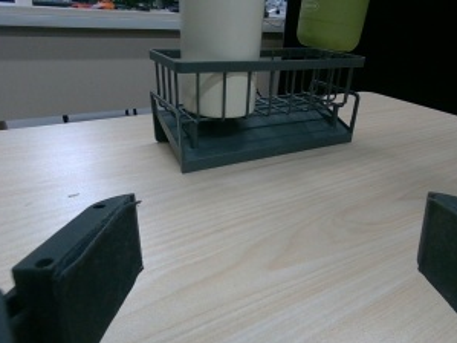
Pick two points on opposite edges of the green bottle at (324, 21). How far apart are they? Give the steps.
Actual size ≈ 6.8 cm
Edges: (300, 18), (362, 27)
Apparent size = √((362 - 300)² + (27 - 18)²) = 63 px
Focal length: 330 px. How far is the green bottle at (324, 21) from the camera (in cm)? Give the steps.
Depth = focal length × actual size / apparent size = 330 × 6.8 / 63 = 35.6 cm
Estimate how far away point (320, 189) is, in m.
0.32
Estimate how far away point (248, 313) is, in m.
0.18
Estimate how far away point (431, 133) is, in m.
0.49
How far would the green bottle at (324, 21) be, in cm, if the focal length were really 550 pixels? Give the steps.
Depth = focal length × actual size / apparent size = 550 × 6.8 / 63 = 59.4 cm
